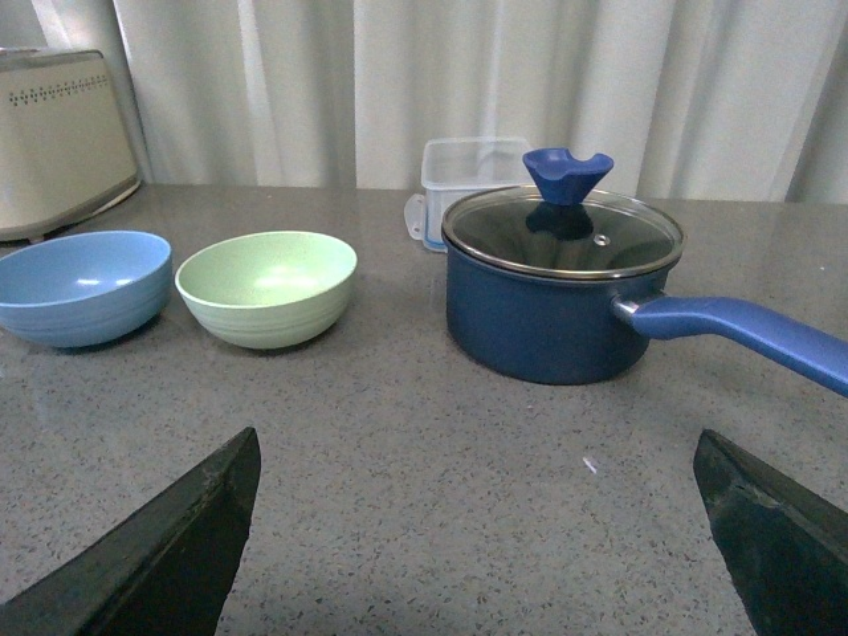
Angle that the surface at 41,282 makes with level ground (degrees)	56
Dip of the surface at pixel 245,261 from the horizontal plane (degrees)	67
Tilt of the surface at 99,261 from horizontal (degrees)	64
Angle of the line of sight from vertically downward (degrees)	60
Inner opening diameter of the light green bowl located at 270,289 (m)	0.126
